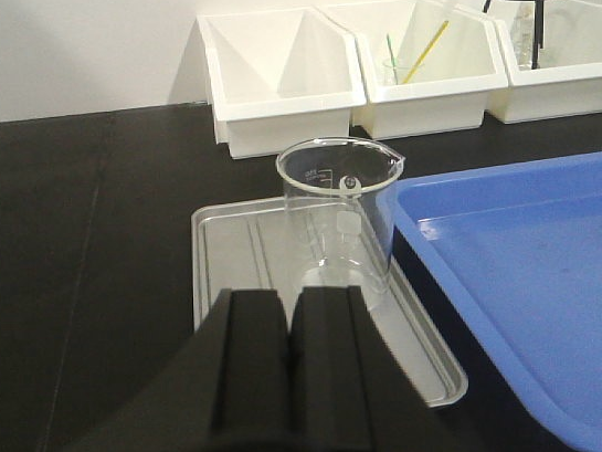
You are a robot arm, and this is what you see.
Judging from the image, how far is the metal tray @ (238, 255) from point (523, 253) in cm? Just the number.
21.3
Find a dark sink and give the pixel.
Not in view.
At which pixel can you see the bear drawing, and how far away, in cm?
No bear drawing in view.
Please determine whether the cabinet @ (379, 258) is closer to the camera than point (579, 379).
No cabinet in this image.
